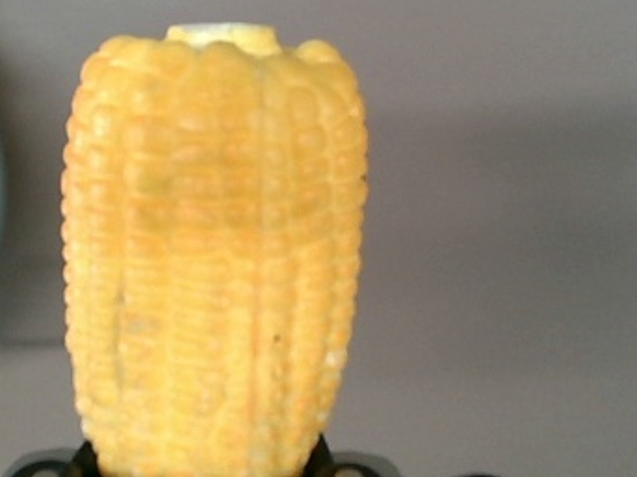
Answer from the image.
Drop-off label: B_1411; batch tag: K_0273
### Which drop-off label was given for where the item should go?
The drop-off label is B_1411.

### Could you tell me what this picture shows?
A yellow ear of corn, or a model of one, stands upright in front of a plain grey background, with dark parts visible along the bottom edge.

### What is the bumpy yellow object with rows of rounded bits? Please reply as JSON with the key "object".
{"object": "corn cob"}

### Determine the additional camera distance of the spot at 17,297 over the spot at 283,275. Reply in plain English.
Just about 0.373 metres.

